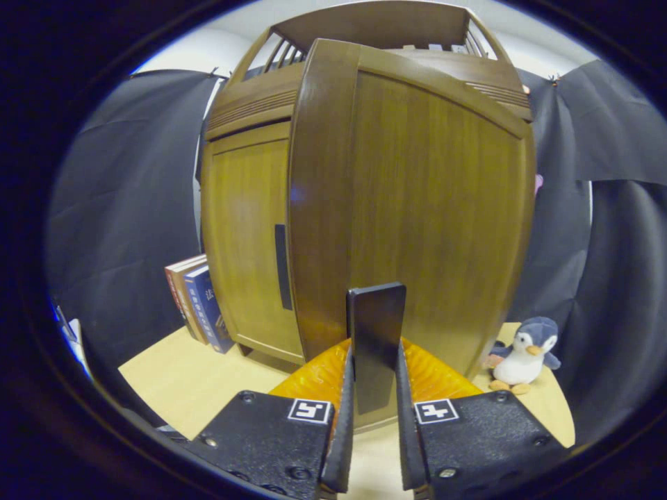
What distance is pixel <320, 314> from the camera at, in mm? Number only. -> 151
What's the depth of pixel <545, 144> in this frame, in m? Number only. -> 0.470
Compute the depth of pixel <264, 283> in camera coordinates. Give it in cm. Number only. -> 38.4
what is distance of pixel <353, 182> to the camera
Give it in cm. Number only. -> 13.1
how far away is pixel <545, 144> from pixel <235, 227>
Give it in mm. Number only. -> 1096
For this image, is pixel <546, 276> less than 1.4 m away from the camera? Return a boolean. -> True
